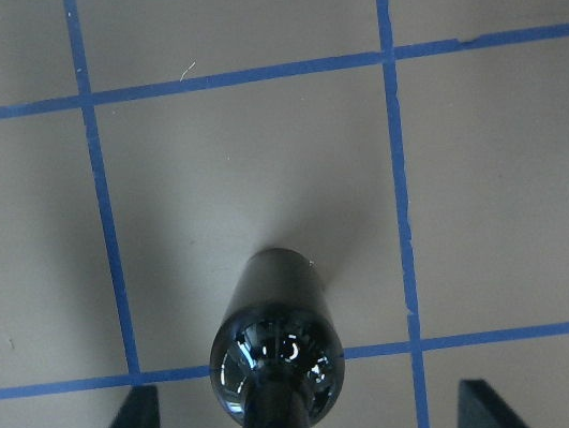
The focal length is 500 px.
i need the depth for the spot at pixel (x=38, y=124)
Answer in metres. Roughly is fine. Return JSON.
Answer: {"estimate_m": 0.39}
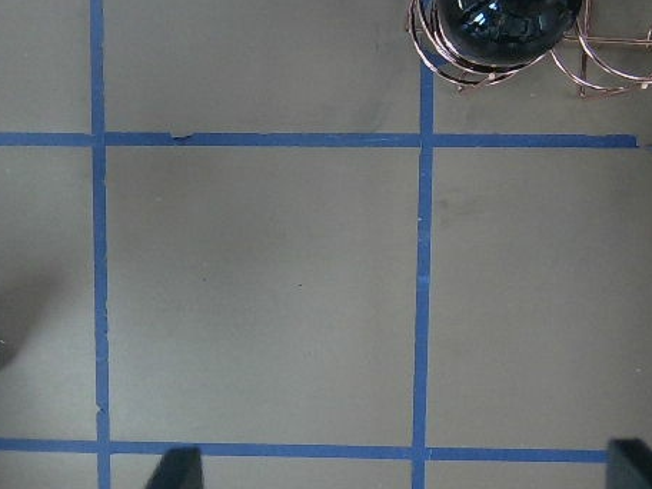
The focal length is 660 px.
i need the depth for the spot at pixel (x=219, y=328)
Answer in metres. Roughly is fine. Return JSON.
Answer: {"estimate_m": 0.51}
